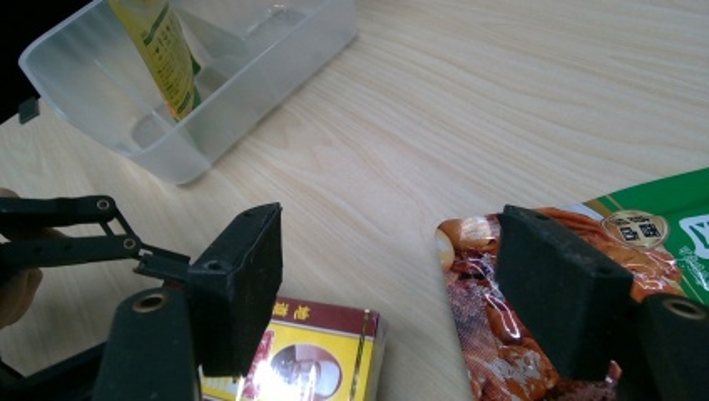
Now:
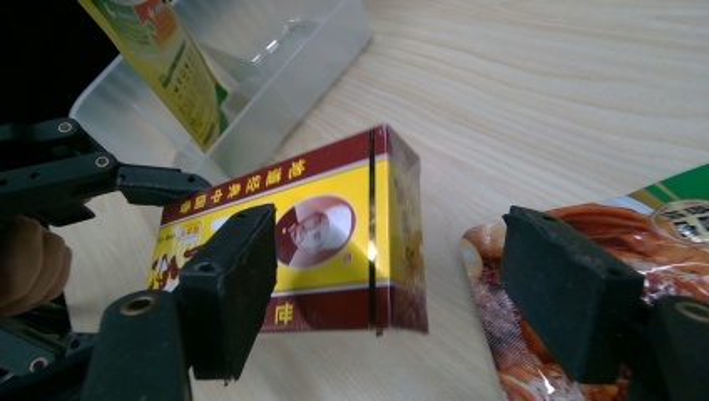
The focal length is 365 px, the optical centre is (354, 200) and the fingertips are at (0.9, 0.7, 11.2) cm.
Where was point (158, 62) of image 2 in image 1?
[141, 18]
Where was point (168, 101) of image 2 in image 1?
[148, 59]
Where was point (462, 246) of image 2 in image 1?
[436, 236]
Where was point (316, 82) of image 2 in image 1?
[299, 70]
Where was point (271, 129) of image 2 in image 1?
[249, 109]
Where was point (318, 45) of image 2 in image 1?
[305, 35]
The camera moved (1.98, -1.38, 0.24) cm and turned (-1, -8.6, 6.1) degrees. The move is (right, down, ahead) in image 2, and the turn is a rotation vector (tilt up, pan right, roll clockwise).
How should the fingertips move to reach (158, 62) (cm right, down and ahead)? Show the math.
Match in image 1: (141, 18)
Lens distortion: small
With the camera's turn undone = (141, 18) rotated by (1, 8.6, -6.1) degrees = (191, 43)
Disparity in x = 191 − 158 = 33 px
Pixels from centre = 191 − 354 = -163 px
Depth = (focal length × move right − pixels from centre × move ahead) ÷ disparity = (365 × 1.98 − (-163) × 0.24) ÷ 33 = (722.7 − (-39.12)) ÷ 33 = 761.82 ÷ 33 = 23.1 cm
Right of the camera ≈ -12.6 cm
Down from the camera ≈ -8.8 cm
From the fingertips = (right, down, depth) − fingertips = (-12.6, -8.8, 23.1) − (0.9, 0.7, 11.2) = (-13.5, -9.5, 11.9) cm
Is that point where the fingertips would close? no
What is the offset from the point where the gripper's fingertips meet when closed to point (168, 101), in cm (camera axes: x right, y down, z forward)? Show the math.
Match in image 1: (148, 59)
Lens distortion: small
With the camera's turn undone = (148, 59) rotated by (1, 8.6, -6.1) degrees = (201, 80)
Disparity in x = 201 − 168 = 33 px
Pixels from centre = 201 − 354 = -153 px
Depth = (focal length × move right − pixels from centre × move ahead) ÷ disparity = (365 × 1.98 − (-153) × 0.24) ÷ 33 = (722.7 − (-36.72)) ÷ 33 = 759.42 ÷ 33 = 23.0 cm
Right of the camera = (x − centre x) × depth ÷ focal length = (168 − 354) × 23.0 ÷ 365 = -11.7 cm
Down from the camera = (y − centre y) × depth ÷ focal length = (101 − 200) × 23.0 ÷ 365 = -6.2 cm
From the fingertips = (right, down, depth) − fingertips = (-11.7, -6.2, 23.0) − (0.9, 0.7, 11.2) = (-12.6, -6.9, 11.8) cm
Is that point where the fingertips would close? no
